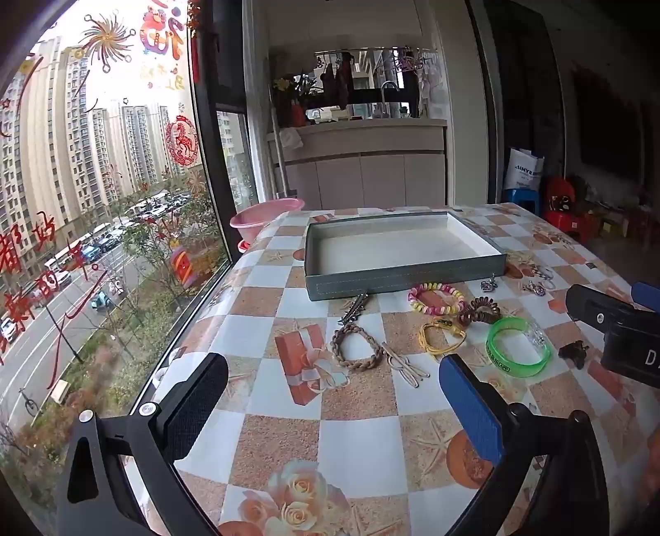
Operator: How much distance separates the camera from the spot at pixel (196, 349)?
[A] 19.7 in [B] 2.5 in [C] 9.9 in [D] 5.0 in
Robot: [C] 9.9 in
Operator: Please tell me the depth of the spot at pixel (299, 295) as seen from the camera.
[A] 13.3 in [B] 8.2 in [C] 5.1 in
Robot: [A] 13.3 in
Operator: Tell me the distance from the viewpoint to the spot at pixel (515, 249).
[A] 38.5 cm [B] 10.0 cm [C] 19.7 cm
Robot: [A] 38.5 cm
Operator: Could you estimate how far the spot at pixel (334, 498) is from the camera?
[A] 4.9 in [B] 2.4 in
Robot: [A] 4.9 in
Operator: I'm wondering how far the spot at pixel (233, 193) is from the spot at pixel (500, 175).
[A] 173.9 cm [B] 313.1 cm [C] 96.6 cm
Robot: [A] 173.9 cm
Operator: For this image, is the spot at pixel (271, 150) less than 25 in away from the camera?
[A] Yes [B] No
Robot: [B] No
